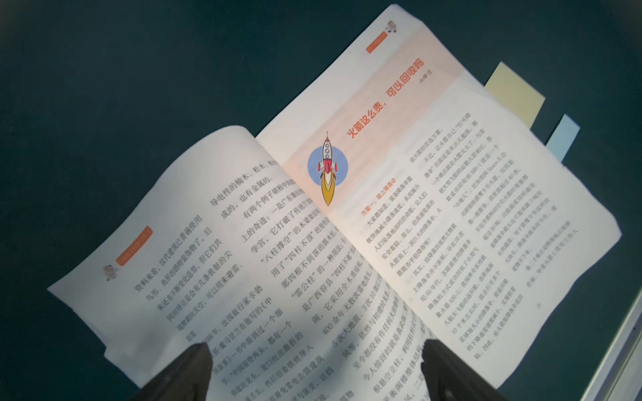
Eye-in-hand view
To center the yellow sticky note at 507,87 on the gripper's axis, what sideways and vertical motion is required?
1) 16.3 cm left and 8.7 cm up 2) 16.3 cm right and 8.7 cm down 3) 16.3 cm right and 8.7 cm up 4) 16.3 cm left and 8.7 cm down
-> 3) 16.3 cm right and 8.7 cm up
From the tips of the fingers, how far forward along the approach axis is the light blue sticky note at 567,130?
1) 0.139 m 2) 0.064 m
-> 1) 0.139 m
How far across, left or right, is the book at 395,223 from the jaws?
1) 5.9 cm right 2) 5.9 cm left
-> 1) 5.9 cm right
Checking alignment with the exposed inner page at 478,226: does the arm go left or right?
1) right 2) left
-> 1) right
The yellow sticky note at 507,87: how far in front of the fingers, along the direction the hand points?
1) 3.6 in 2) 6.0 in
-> 2) 6.0 in
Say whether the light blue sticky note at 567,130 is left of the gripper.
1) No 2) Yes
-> 1) No
